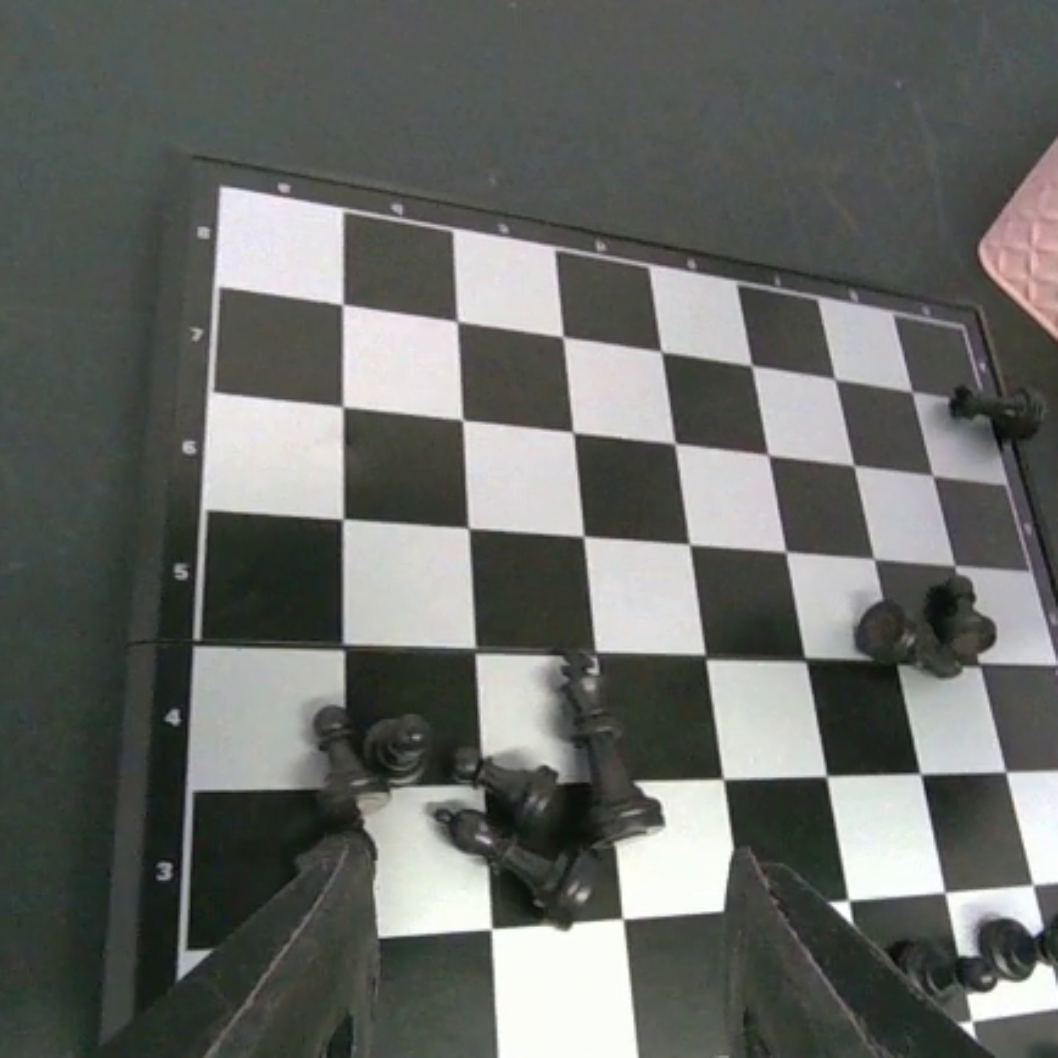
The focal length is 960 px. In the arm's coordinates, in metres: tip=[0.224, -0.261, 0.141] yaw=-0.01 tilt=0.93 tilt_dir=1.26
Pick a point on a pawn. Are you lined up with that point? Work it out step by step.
Pawn: pixel (561, 881)
Where the gripper would land if it went straight down: (344, 966)
Error right in the image ~ 0.041 m
Error up in the image ~ 0.017 m
Image right, in the arm's axes = (cos(yaw), sin(yaw)) = (cos(-0.01), sin(-0.01)) = (1.000, -0.010)
Image up, in the arm's axes = (-sin(yaw), cos(yaw)) = (0.010, 1.000)
Move = error right * image right + error up * image up = 0.041 * (1.000, -0.010) + 0.017 * (0.010, 1.000) = (0.041, 0.017) m
Target = tip + move = (0.224, -0.261) + (0.041, 0.017) = (0.265, -0.244) m
Length of the move = sqrt(0.041**2 + 0.017**2) = 0.044 m
Lined up (within 0.02 m)? 0.044 >= 0.02, so no
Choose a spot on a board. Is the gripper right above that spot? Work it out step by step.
Board: pixel (464, 442)
Where the gripper would land if it went straight down: (344, 966)
Error right in the image ~ 0.019 m
Error up in the image ~ 0.128 m
Image right, in the arm's axes = (cos(yaw), sin(yaw)) = (cos(-0.01), sin(-0.01)) = (1.000, -0.010)
Image up, in the arm's axes = (-sin(yaw), cos(yaw)) = (0.010, 1.000)
Move = error right * image right + error up * image up = 0.019 * (1.000, -0.010) + 0.128 * (0.010, 1.000) = (0.020, 0.128) m
Target = tip + move = (0.224, -0.261) + (0.020, 0.128) = (0.244, -0.133) m
Length of the move = sqrt(0.020**2 + 0.128**2) = 0.130 m
Lined up (within 0.02 m)? 0.130 >= 0.02, so no
